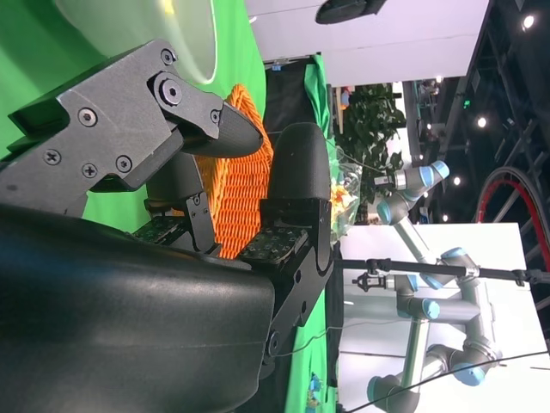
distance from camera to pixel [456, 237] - 5.8 feet
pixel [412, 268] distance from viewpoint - 2.9 feet
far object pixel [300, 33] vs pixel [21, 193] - pixel [300, 33]
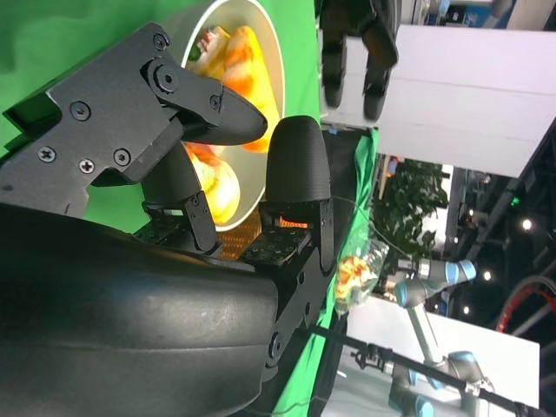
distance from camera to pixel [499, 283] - 17.2 feet
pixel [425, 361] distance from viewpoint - 5.1 feet
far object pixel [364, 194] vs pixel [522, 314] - pixel [522, 314]
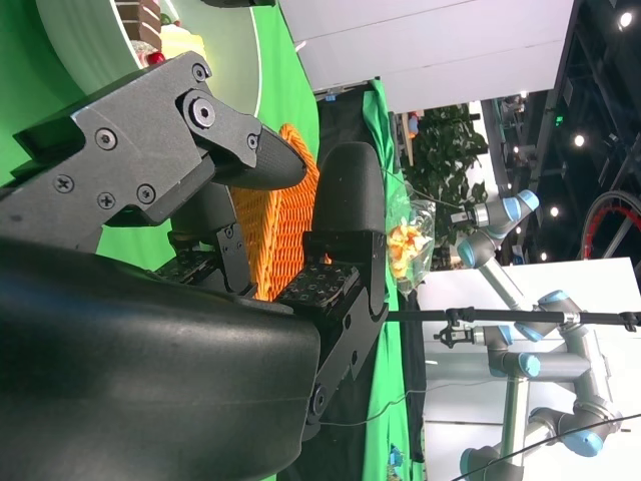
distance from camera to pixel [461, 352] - 5.1 feet
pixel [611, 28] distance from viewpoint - 12.8 feet
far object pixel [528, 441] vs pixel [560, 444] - pixel [560, 444]
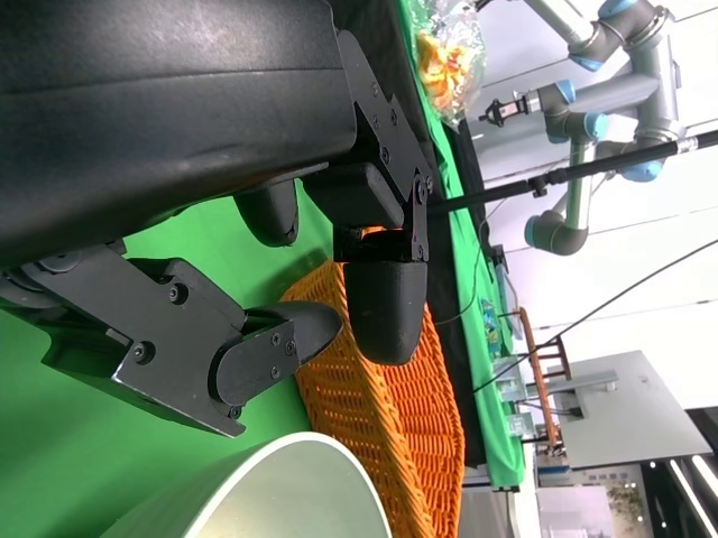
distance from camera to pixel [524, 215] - 6.0 feet
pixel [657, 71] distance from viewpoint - 4.5 feet
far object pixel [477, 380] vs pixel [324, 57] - pixel [477, 380]
